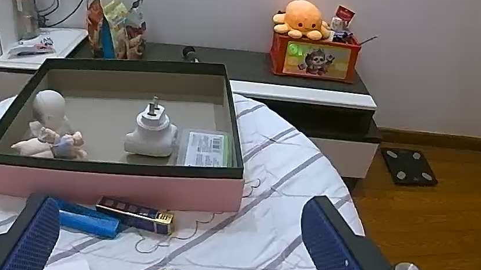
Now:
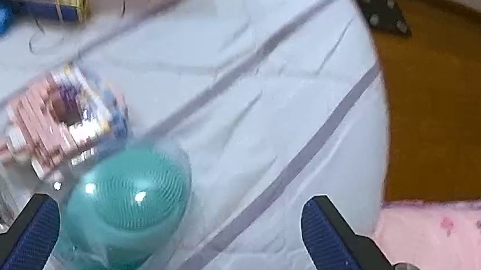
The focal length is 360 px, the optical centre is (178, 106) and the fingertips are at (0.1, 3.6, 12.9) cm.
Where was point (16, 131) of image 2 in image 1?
out of view
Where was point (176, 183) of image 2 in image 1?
out of view
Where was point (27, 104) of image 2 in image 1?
out of view
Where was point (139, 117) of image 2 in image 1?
out of view
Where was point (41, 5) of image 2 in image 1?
[142, 220]
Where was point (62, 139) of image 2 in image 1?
out of view
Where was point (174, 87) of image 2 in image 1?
out of view
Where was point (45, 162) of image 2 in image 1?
out of view
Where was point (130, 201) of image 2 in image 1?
out of view
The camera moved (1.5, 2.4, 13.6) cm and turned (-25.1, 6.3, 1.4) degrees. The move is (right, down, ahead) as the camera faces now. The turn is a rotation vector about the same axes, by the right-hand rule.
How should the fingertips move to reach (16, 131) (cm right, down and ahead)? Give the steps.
Same point in image 1: out of view, so can't triangulate
Estimated depth ≈ 15.0 cm
Right of the camera ≈ -7.3 cm
Down from the camera ≈ 1.1 cm
From the fingertips = (right, down, depth) − fingertips = (-7.3, 1.1, 15.0) − (0.1, 3.6, 12.9) = (-7.4, -2.5, 2.1) cm
Between the fingers? no
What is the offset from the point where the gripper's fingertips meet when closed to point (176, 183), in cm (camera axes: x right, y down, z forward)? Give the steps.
Same point in image 1: out of view, so can't triangulate
Estimated depth ≈ 13.7 cm
Right of the camera = (x − centre x) × depth ÷ focal length = (176 − 178) × 13.7 ÷ 360 = -0.1 cm
Down from the camera = (y − centre y) × depth ÷ focal length = (183 − 106) × 13.7 ÷ 360 = 2.9 cm
From the fingertips = (right, down, depth) − fingertips = (-0.1, 2.9, 13.7) − (0.1, 3.6, 12.9) = (-0.2, -0.7, 0.8) cm
Between the fingers? maybe
